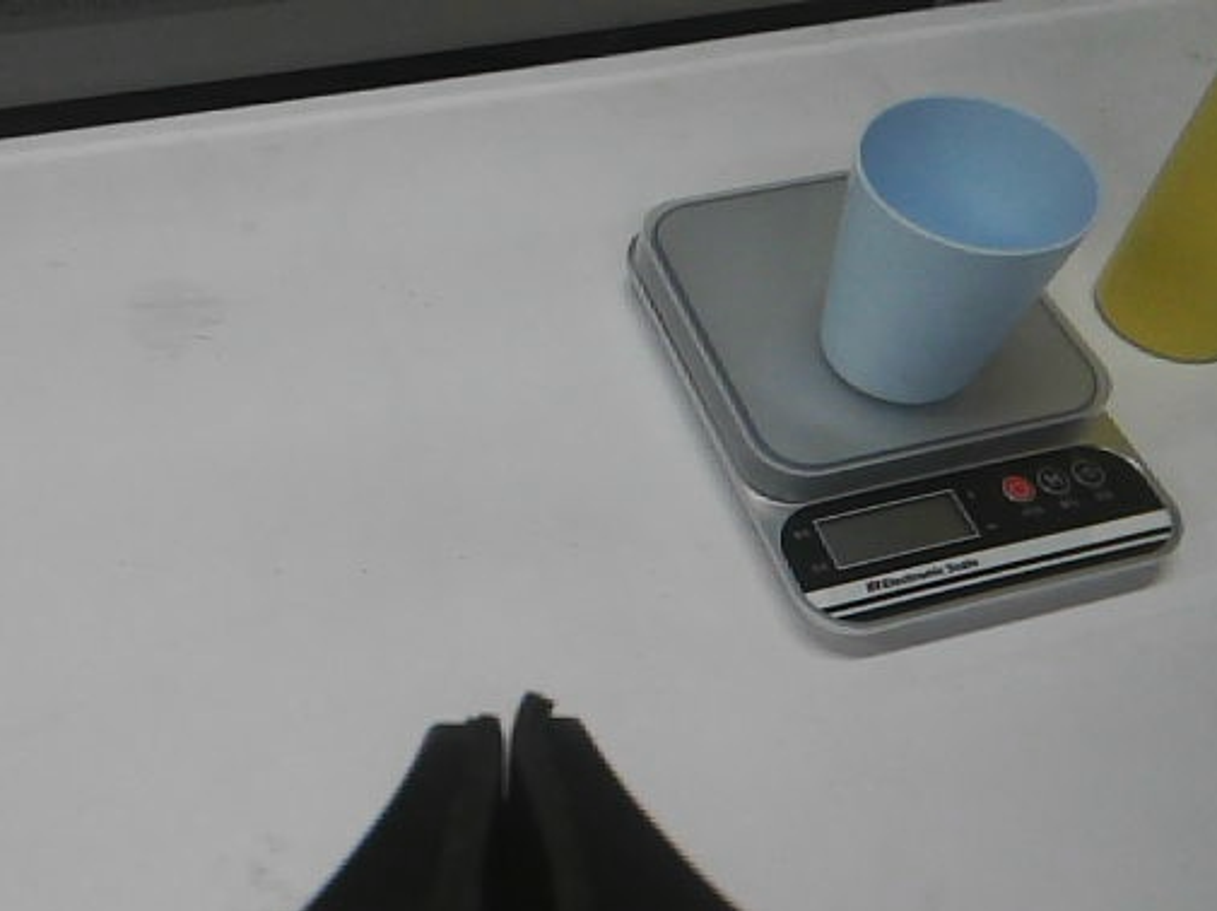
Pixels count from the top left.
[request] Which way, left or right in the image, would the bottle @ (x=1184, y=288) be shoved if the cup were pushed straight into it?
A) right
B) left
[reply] A
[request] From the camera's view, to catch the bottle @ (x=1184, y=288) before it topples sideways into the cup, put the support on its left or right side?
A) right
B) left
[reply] B
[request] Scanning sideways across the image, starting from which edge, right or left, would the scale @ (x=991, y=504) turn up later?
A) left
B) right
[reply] A
